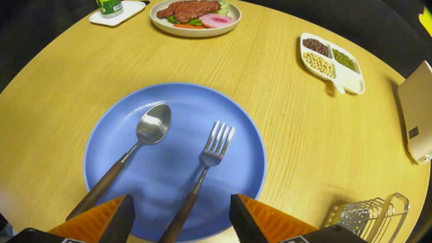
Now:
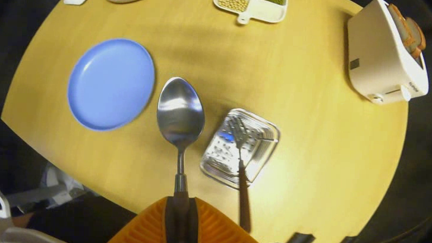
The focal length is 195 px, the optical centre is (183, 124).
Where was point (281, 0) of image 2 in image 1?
[355, 68]
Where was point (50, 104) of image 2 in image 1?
[44, 161]
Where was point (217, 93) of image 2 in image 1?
[328, 177]
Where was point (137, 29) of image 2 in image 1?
[210, 75]
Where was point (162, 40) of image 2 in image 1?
[251, 98]
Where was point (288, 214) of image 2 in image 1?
out of view
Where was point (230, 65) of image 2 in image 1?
[335, 140]
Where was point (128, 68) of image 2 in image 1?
[206, 131]
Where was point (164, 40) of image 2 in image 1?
[255, 97]
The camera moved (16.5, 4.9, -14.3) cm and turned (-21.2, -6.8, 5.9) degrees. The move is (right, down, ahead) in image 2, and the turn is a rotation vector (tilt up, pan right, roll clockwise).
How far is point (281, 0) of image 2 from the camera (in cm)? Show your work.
In image 1: (355, 68)
Lens distortion: too large to triangulate
Depth by eye: about 31.0 cm
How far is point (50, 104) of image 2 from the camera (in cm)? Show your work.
In image 1: (44, 161)
Lens distortion: too large to triangulate
Depth by eye: about 41.5 cm
